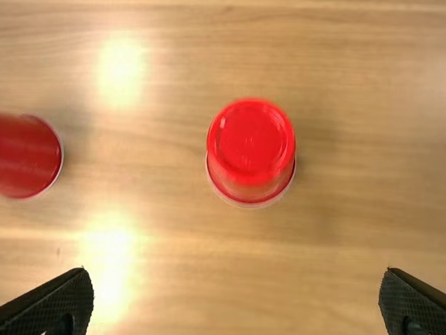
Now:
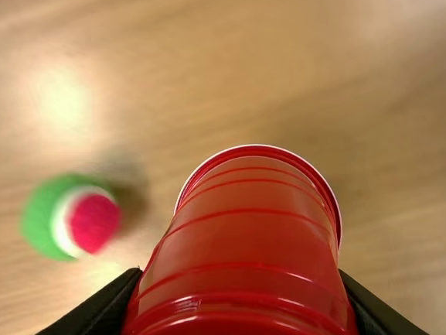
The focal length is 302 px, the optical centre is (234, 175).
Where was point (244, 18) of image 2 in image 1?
[407, 67]
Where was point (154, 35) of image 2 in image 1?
[334, 54]
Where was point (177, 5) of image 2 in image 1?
[359, 38]
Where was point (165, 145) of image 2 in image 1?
[313, 138]
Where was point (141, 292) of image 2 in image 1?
on the gripper
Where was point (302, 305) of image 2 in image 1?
moved
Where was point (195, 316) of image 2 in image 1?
out of view
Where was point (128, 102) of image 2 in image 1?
[297, 95]
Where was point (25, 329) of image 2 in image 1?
[150, 237]
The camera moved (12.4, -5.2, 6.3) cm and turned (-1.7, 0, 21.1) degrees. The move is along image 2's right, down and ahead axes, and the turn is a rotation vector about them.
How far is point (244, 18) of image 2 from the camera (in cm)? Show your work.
Match in image 1: (407, 67)
Lens distortion: small
Without the rotation = (407, 67) rotated by (1.7, 0, -21.1) degrees = (357, 1)
Shift in x = 357 - 244 = 113 px
Pixels from centre = 357 - 234 = 123 px
Depth = (focal length * move right - pixels from centre * move ahead) / shift = (302 * 12.4 - 123 * 6.3) / 113 = (3744.8 - 774.9) / 113 = 2969.9 / 113 = 26.3 cm
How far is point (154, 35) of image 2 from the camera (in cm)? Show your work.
Match in image 1: (334, 54)
Lens distortion: small
Without the rotation = (334, 54) rotated by (1.7, 0, -21.1) degrees = (283, 15)
Shift in x = 283 - 154 = 129 px
Pixels from centre = 283 - 234 = 49 px
Depth = (focal length * move right - pixels from centre * move ahead) / shift = (302 * 12.4 - 49 * 6.3) / 129 = (3744.8 - 308.7) / 129 = 3436.1 / 129 = 26.6 cm
